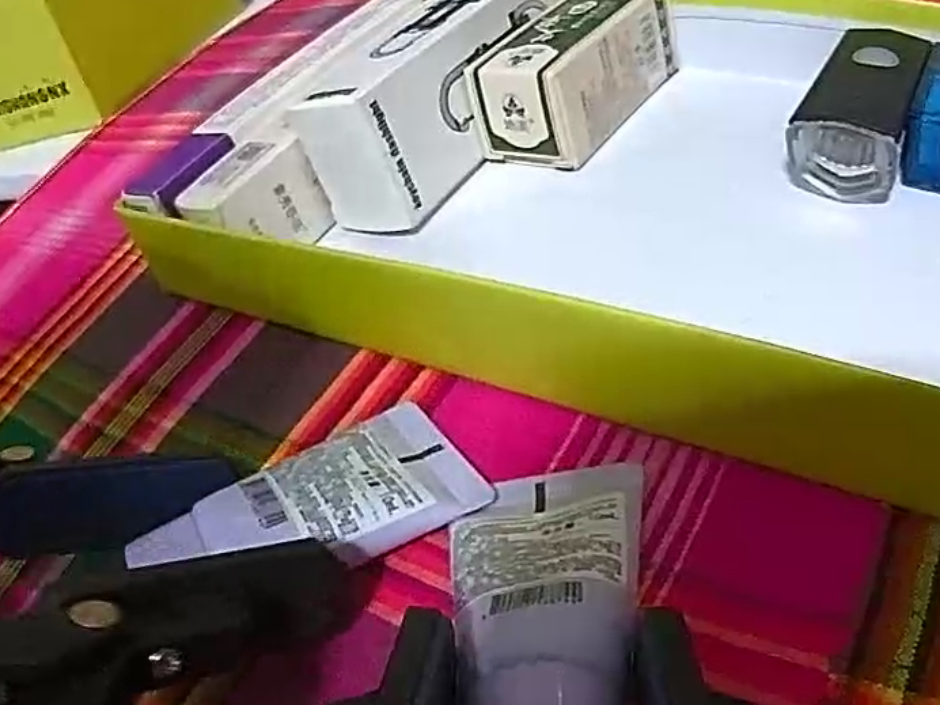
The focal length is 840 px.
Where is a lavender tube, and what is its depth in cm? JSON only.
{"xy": [546, 635], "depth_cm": 10.9}
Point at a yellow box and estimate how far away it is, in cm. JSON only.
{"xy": [57, 50], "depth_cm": 35.0}
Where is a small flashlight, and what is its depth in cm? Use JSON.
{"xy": [852, 132], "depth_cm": 18.1}
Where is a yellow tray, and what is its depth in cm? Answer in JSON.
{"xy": [832, 417], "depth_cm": 13.3}
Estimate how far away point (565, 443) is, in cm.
16.9
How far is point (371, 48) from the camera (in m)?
0.223
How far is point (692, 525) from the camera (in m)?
0.150
